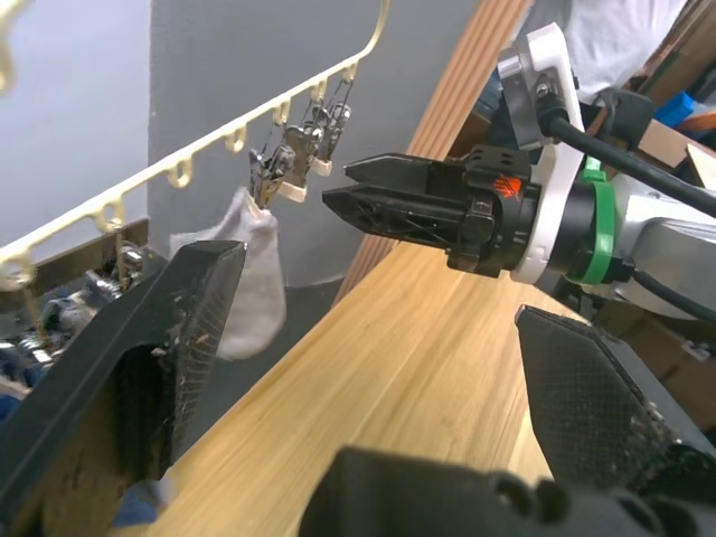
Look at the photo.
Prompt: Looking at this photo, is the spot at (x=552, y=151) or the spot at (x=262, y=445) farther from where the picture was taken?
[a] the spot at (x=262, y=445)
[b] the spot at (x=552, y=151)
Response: [a] the spot at (x=262, y=445)

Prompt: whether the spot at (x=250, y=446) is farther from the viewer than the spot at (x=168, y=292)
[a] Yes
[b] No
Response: [a] Yes

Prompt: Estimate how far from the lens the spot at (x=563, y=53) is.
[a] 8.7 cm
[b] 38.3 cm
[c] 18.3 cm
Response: [c] 18.3 cm

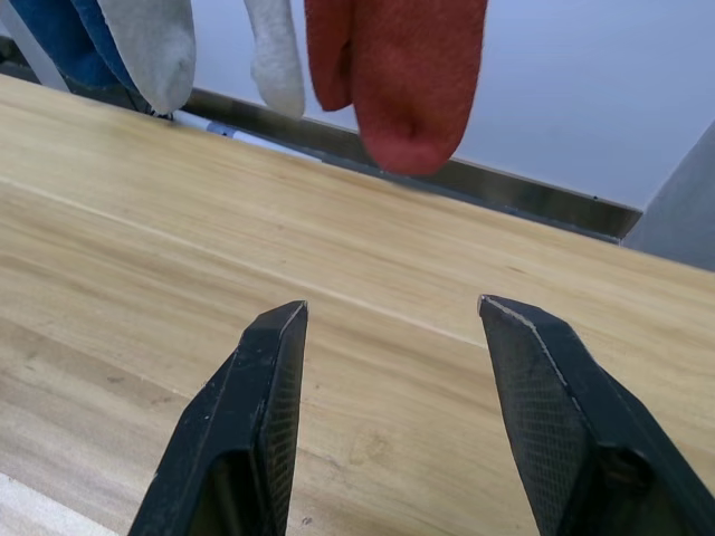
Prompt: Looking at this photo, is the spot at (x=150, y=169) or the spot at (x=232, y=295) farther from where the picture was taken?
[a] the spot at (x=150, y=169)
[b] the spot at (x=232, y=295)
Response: [a] the spot at (x=150, y=169)

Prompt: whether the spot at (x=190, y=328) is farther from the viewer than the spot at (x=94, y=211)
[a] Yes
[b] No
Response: [b] No

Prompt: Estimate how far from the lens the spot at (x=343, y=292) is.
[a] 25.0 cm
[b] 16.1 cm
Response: [a] 25.0 cm

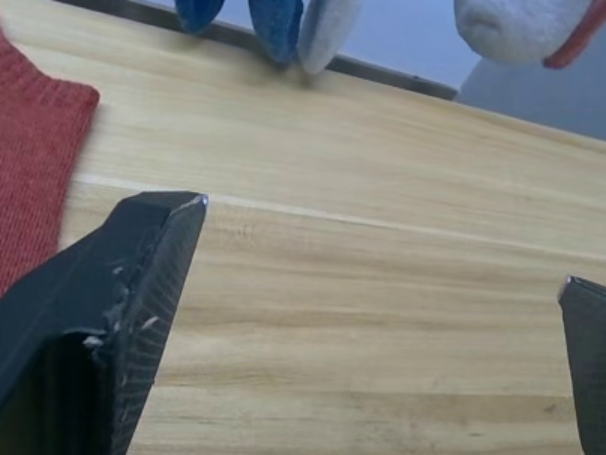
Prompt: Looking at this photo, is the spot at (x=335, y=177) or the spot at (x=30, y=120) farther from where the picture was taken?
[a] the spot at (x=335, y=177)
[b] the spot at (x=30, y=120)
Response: [a] the spot at (x=335, y=177)

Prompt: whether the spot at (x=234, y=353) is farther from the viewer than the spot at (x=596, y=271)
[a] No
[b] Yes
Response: [a] No

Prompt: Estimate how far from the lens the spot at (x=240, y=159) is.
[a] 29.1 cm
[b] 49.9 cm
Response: [a] 29.1 cm

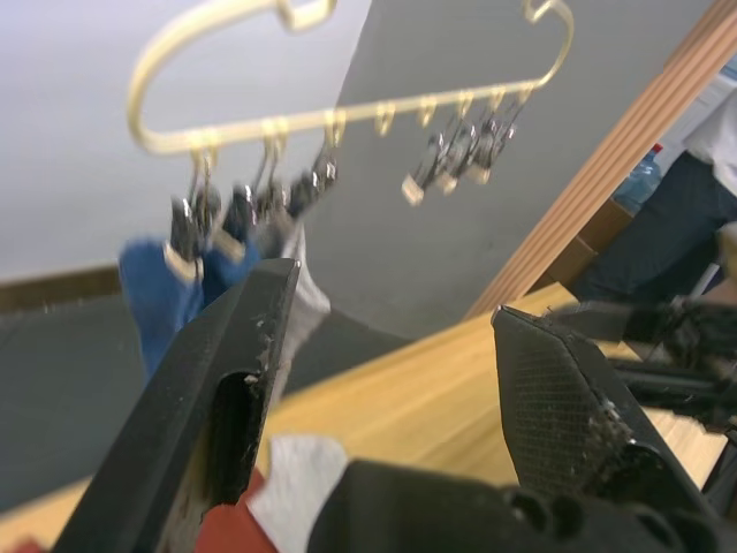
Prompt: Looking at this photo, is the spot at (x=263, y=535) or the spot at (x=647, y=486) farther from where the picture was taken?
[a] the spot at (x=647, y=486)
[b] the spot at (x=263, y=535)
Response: [b] the spot at (x=263, y=535)

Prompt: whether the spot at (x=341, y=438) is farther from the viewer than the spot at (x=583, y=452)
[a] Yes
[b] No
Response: [a] Yes

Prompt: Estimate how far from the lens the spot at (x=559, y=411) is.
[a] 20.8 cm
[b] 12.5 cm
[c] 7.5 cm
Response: [c] 7.5 cm

